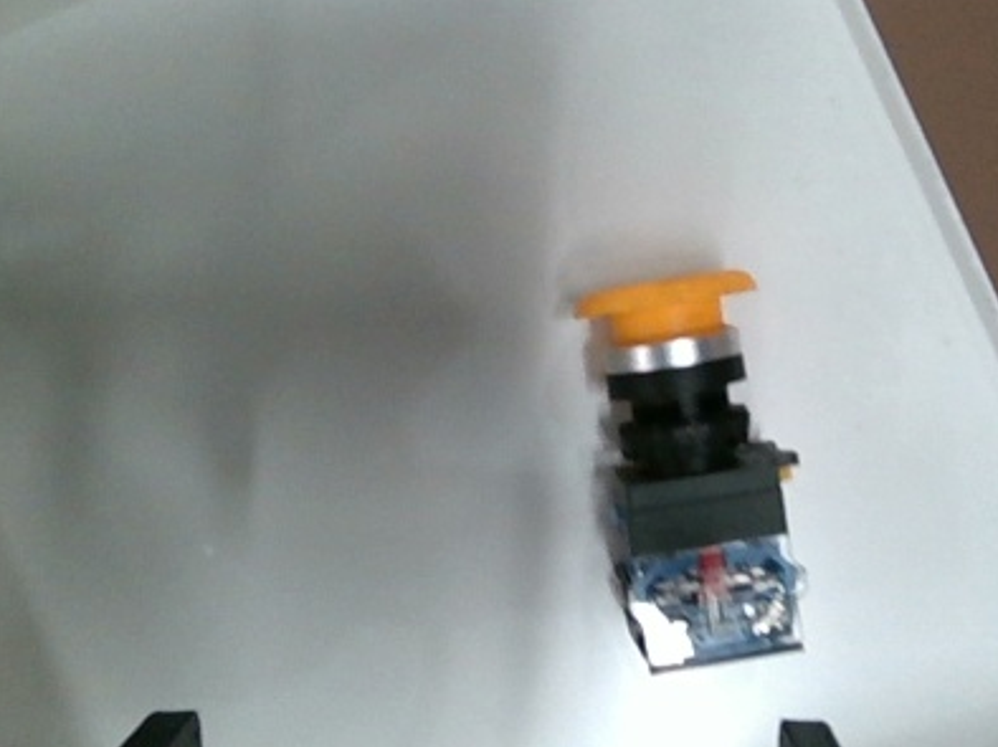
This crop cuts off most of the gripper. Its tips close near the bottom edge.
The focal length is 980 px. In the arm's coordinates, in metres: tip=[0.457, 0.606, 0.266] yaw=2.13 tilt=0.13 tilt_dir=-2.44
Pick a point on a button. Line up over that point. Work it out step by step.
Button: at (690, 472)
Spot straight below the gripper: (519, 646)
Offset right in the image ≈ 0.037 m
Offset up in the image ≈ 0.042 m
Image right, in the arm's axes = (cos(yaw), sin(yaw)) = (cos(2.13), sin(2.13)) = (-0.531, 0.848)
Image up, in the arm's axes = (-sin(yaw), cos(yaw)) = (-0.848, -0.531)
Move = offset right * image right + offset up * image up = 0.037 * (-0.531, 0.848) + 0.042 * (-0.848, -0.531) = (-0.055, 0.009) m
New position = tip + move = (0.457, 0.606) + (-0.055, 0.009) = (0.402, 0.615) m
Length of the move = sqrt((-0.055)^2 + 0.009^2) = 0.056 m
Lined up already (within 0.02 m)? 0.056 >= 0.02, so no
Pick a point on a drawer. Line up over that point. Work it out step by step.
Drawer: at (130, 183)
Spot straight below the gripper: (519, 646)
Offset right in the image ≈ -0.087 m
Offset up in the image ≈ 0.108 m
Image right, in the arm's axes = (cos(yaw), sin(yaw)) = (cos(2.13), sin(2.13)) = (-0.531, 0.848)
Image up, in the arm's axes = (-sin(yaw), cos(yaw)) = (-0.848, -0.531)
Move = offset right * image right + offset up * image up = -0.087 * (-0.531, 0.848) + 0.108 * (-0.848, -0.531) = (-0.045, -0.131) m
New position = tip + move = (0.457, 0.606) + (-0.045, -0.131) = (0.412, 0.475) m
Length of the move = sqrt((-0.045)^2 + (-0.131)^2) = 0.139 m
Lined up already (within 0.02 m)? 0.139 >= 0.02, so no
